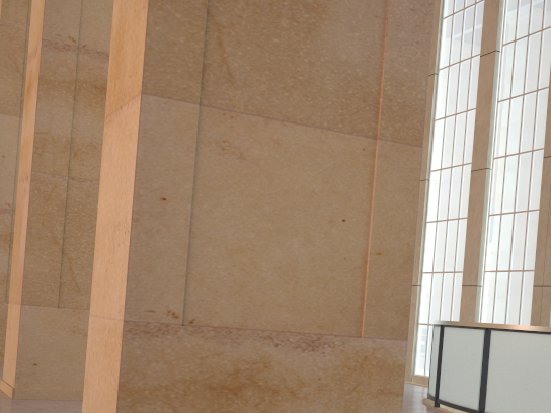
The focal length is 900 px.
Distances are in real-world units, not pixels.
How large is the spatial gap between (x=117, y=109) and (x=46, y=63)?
5.97m

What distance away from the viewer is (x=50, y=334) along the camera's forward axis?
14.4 metres

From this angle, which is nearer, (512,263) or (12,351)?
(12,351)

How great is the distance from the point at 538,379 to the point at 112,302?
26.2 feet

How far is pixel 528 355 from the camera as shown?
46.5 ft

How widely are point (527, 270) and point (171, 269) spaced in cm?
1764

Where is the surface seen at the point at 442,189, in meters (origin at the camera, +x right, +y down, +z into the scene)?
(5.36, -0.55, 28.80)

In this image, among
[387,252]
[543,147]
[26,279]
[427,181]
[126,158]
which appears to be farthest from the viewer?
[427,181]

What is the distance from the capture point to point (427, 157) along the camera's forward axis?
2958cm

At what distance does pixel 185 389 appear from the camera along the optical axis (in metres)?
8.39

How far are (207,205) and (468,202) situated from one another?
19.8 metres

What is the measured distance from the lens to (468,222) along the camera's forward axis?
26918 mm

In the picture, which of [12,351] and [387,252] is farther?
[12,351]

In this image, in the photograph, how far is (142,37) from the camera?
8630 mm

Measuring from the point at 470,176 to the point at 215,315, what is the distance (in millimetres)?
20033

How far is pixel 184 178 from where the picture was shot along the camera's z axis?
8558 millimetres

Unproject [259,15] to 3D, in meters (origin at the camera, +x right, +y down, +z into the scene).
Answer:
(-0.14, -1.82, 9.02)

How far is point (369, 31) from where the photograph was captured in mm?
9488

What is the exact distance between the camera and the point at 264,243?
29.0 ft

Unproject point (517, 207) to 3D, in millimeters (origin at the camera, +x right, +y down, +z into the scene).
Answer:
(6819, -15, 25058)

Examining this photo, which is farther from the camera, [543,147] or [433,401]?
[543,147]

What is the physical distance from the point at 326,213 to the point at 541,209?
16120 mm

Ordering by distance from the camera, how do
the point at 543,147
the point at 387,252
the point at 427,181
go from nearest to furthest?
the point at 387,252 → the point at 543,147 → the point at 427,181
